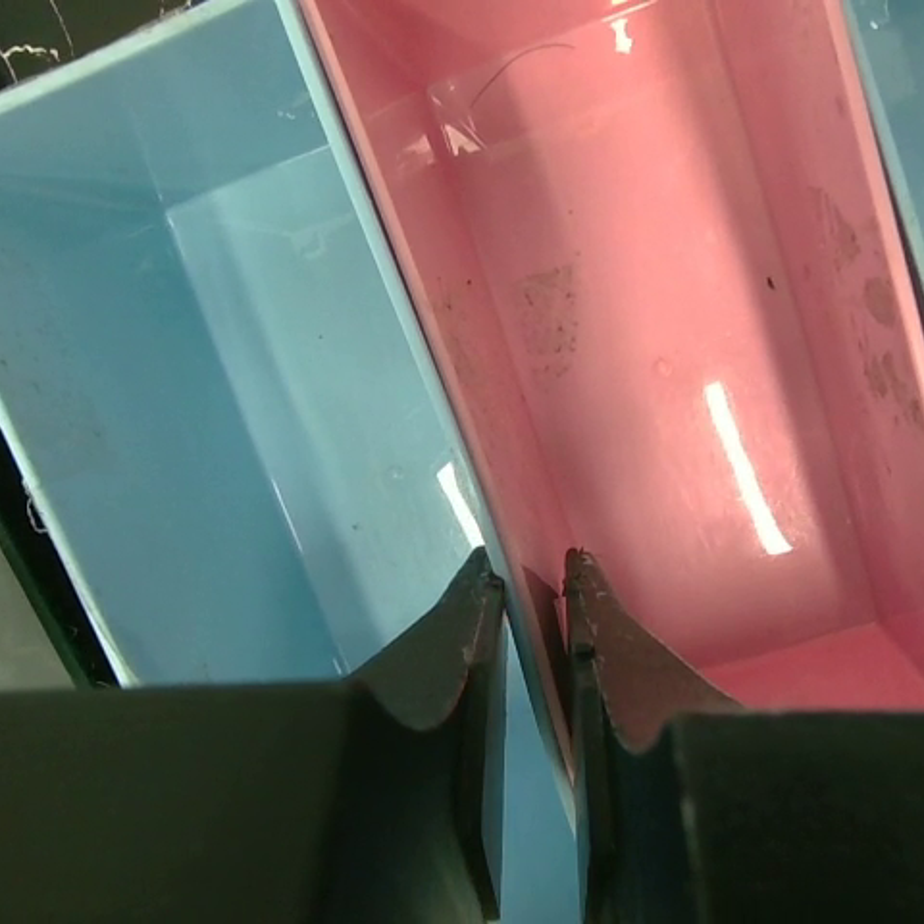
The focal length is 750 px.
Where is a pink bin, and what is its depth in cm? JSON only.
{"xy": [634, 197], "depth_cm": 18.7}
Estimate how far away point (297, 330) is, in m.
0.208
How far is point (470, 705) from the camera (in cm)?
7.6
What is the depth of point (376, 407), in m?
0.210
